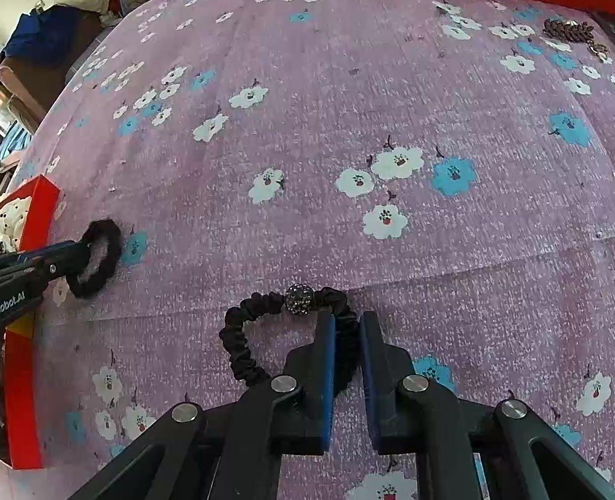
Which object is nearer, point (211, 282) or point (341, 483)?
point (341, 483)

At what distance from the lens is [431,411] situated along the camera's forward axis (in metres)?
0.06

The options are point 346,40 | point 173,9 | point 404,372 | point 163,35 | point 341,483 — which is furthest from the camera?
point 173,9

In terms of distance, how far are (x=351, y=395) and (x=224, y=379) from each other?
5.8cm

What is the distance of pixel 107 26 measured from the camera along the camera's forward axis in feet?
4.23

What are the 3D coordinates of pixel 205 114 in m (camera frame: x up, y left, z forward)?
(0.098, 0.077, 0.214)

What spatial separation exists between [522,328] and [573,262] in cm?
4.2

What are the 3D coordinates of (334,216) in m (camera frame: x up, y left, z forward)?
(0.016, -0.013, 0.152)

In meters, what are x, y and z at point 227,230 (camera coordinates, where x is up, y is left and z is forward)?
(0.010, 0.042, 0.167)

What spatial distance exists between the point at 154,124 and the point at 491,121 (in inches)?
9.77

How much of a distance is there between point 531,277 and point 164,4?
63.6 centimetres

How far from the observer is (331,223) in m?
0.15

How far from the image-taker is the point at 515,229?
0.405ft

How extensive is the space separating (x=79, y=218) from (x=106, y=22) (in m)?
2.00

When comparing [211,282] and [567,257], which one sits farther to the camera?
[211,282]

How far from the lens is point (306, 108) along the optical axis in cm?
18.6

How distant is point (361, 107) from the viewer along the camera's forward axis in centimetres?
17.5

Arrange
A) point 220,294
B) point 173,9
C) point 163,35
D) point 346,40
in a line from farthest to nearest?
point 173,9
point 163,35
point 346,40
point 220,294

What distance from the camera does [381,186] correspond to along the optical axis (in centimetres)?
15.1

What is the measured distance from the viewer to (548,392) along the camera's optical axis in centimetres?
9.4

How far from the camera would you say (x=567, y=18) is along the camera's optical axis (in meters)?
0.16

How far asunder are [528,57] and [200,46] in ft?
0.99

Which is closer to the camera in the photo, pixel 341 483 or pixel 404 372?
pixel 404 372
